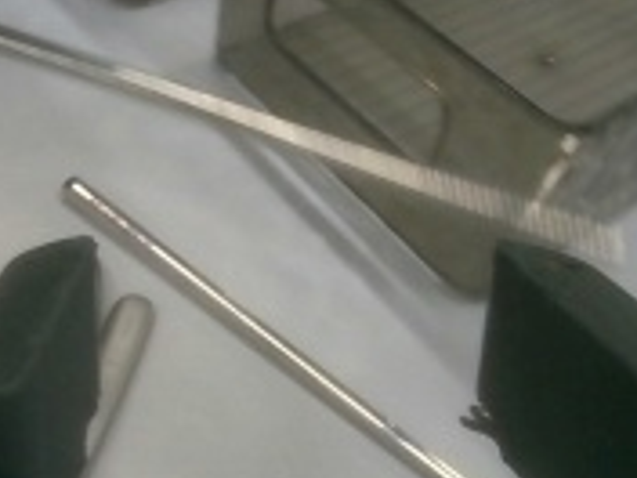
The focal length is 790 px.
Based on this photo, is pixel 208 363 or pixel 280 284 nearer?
pixel 208 363

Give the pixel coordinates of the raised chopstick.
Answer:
[269,128]

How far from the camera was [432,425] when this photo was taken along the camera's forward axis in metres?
0.232

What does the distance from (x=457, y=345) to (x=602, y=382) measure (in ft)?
0.576

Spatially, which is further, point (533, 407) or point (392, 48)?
point (392, 48)

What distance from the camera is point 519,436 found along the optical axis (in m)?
0.093

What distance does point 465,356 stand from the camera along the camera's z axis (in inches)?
9.86

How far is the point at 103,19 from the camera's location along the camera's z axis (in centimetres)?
32.4

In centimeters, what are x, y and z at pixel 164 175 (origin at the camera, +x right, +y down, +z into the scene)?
(-5.5, -2.2, 27.5)

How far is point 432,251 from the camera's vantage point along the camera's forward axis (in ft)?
0.864

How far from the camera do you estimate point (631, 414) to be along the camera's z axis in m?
0.075

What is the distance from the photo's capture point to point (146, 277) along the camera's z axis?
24.5cm

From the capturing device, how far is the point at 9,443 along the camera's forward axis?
0.211ft

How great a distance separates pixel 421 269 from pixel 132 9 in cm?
17.0

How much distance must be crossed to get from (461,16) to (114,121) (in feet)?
0.573

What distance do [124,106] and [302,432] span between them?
0.144 metres

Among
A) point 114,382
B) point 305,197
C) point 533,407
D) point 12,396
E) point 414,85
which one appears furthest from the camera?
point 305,197

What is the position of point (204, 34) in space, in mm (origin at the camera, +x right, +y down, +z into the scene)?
(-49, -87, 331)
